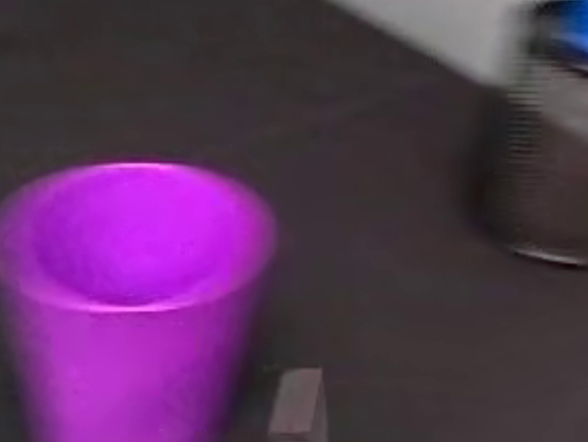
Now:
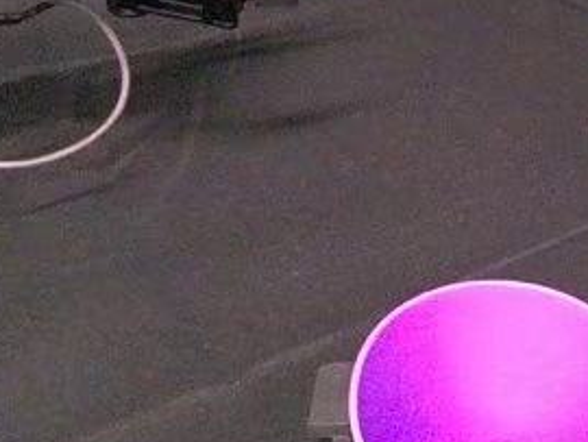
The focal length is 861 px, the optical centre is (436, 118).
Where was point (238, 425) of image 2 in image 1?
out of view
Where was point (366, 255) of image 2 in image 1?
[22, 171]
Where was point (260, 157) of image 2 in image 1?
out of view
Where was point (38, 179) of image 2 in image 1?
out of view
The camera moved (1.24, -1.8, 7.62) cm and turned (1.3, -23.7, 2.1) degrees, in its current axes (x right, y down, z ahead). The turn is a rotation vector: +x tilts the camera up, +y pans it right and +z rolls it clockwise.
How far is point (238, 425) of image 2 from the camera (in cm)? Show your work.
Match in image 1: out of view, so can't triangulate
Estimated depth: about 26.7 cm
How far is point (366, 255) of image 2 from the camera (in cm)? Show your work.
Match in image 1: (22, 171)
Lens distortion: small
With the camera's turn undone = (22, 171) rotated by (-1.3, 23.7, -2.1) degrees = (408, 192)
Shift in y = 192 - 255 = -63 px
Pixels from centre = 192 - 118 = 74 px
Depth = (focal length * move down - pixels from centre * move ahead) / shift = (861 * (-1.8) - 74 * 7.62) / (-63) = (-1549.8 - 563.88) / (-63) = -2113.68 / (-63) = 33.6 cm
